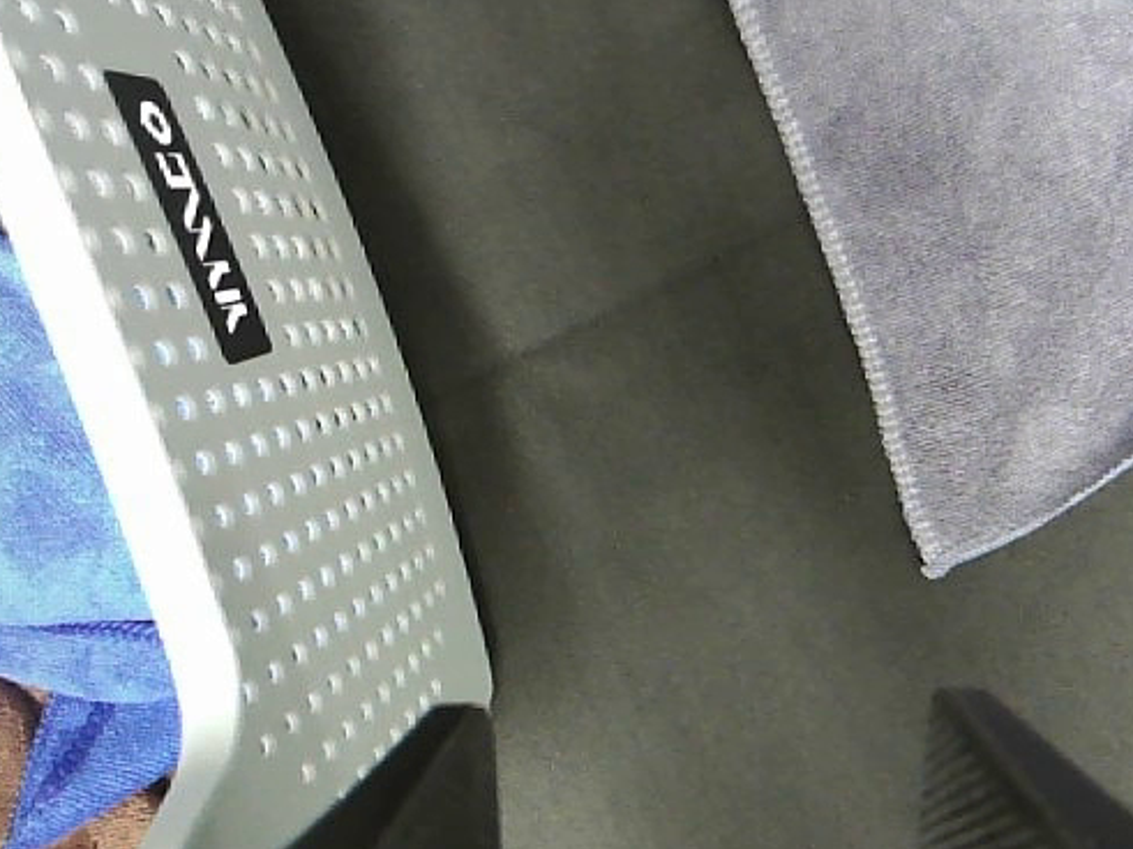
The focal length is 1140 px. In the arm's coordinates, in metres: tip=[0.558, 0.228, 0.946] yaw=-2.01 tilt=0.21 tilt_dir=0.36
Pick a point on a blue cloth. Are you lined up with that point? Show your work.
Blue cloth: pixel (61, 624)
Going straight down, the gripper lands at: (799, 433)
Offset right in the picture: about -0.193 m
Offset up in the picture: about -0.051 m
Picture right, in the arm's axes = (cos(yaw), sin(yaw)) = (cos(-2.01), sin(-2.01)) = (-0.425, -0.905)
Picture up, in the arm's axes = (-sin(yaw), cos(yaw)) = (0.905, -0.425)
Move = offset right * picture right + offset up * picture up = -0.193 * (-0.425, -0.905) + (-0.051) * (0.905, -0.425) = (0.036, 0.196) m
Target = tip + move = (0.558, 0.228) + (0.036, 0.196) = (0.594, 0.424) m
Distance to move = sqrt(0.036^2 + 0.196^2) = 0.199 m
Lined up (within 0.02 m)? 0.199 >= 0.02, so no
